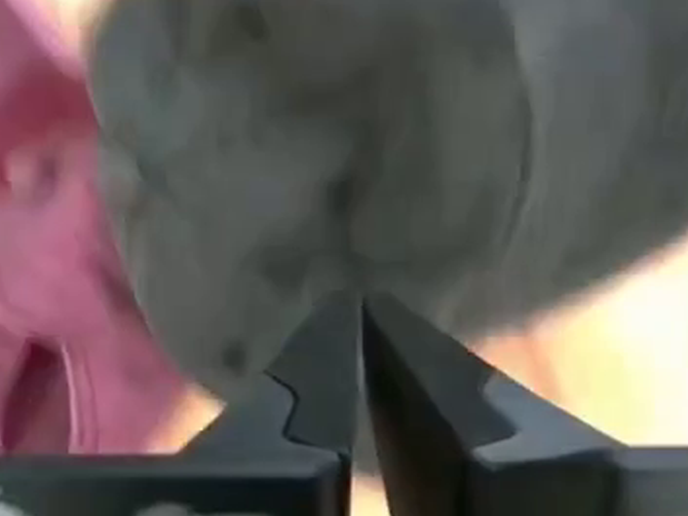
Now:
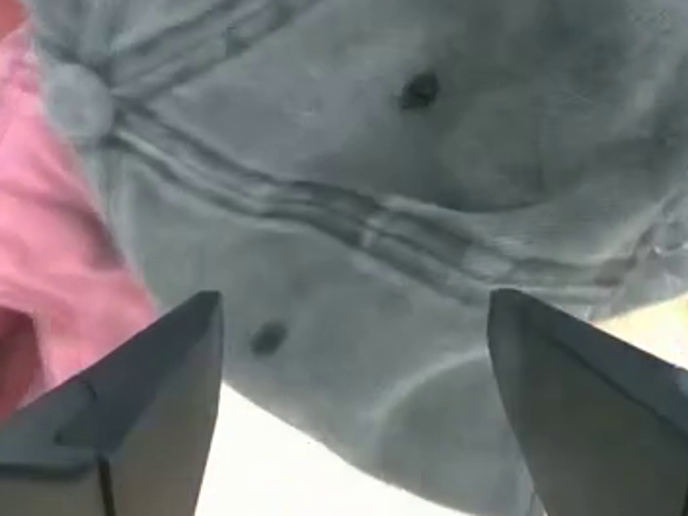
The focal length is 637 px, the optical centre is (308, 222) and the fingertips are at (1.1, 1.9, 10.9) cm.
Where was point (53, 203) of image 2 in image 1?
[79, 256]
